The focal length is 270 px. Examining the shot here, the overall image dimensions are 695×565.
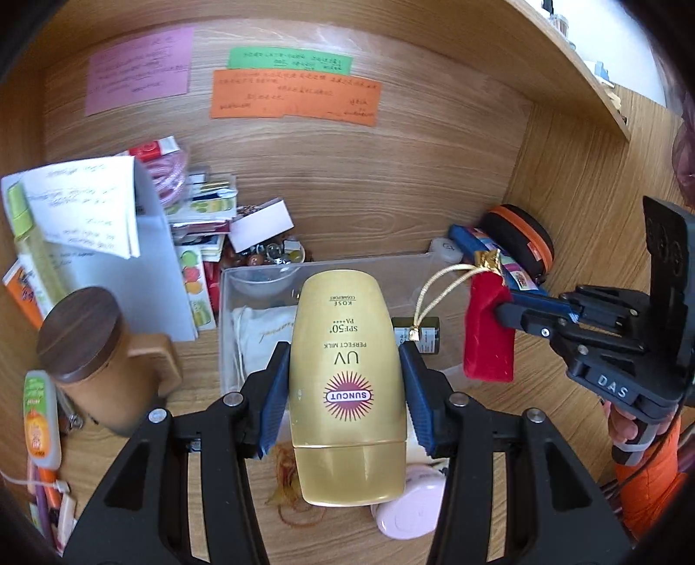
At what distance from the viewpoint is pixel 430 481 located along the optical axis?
0.442 feet

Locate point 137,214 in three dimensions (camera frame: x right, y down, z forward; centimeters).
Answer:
(-16.7, -5.3, 15.9)

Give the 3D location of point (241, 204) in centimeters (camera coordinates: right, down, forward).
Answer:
(-13.8, -10.0, 31.8)

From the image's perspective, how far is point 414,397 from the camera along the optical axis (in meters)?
0.09

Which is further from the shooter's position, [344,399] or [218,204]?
[218,204]

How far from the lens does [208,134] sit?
0.25 m

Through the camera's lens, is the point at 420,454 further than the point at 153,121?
No

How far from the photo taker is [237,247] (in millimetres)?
275

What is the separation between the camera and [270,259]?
0.963 feet

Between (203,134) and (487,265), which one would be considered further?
(203,134)

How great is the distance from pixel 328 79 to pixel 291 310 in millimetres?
270

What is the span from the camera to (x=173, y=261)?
203 millimetres

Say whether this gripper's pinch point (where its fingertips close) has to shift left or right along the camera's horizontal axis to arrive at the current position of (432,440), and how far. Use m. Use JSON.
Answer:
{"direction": "right", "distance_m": 0.025}

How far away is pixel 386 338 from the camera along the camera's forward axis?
10.9 cm

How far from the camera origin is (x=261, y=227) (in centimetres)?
27.6

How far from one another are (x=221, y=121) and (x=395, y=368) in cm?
30.9

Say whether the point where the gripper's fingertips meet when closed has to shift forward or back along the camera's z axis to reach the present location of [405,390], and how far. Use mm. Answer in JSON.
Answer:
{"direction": "back", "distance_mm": 31}

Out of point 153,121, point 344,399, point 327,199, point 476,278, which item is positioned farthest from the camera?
point 327,199

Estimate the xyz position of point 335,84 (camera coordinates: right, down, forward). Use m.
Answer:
(-0.014, -0.237, 0.258)

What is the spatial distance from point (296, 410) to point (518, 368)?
328 millimetres

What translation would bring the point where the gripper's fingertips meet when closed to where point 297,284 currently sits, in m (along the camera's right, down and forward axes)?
(-0.056, -0.031, 0.169)

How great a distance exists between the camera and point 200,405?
0.671 feet

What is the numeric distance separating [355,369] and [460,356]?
10.01 inches

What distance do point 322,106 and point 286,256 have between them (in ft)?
0.63

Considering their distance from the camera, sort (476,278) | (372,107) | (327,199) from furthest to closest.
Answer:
(327,199), (372,107), (476,278)

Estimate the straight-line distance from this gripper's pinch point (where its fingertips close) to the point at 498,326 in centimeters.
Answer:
10.0

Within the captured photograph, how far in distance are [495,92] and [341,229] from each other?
358 mm
